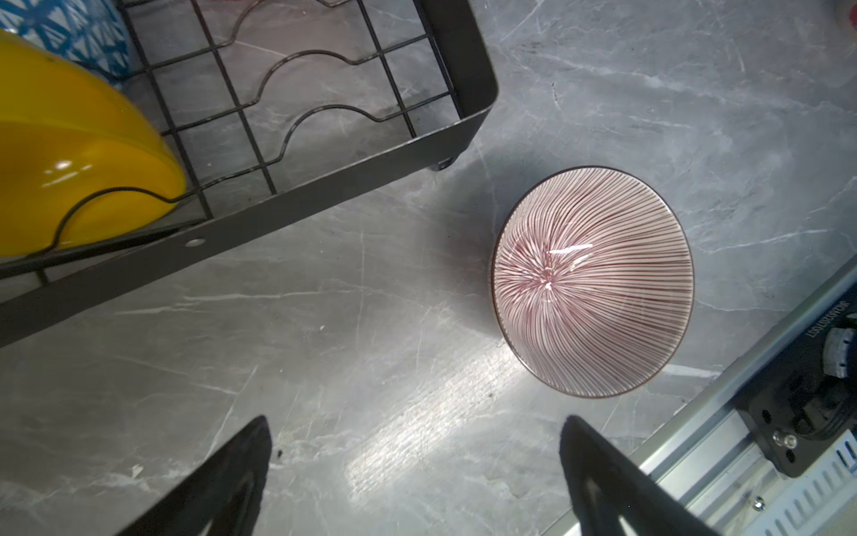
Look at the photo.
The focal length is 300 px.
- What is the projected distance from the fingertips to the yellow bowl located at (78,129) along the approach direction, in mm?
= 49
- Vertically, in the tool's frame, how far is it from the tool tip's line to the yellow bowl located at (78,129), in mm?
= up by 80
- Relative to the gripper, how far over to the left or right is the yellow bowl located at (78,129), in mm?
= left by 117
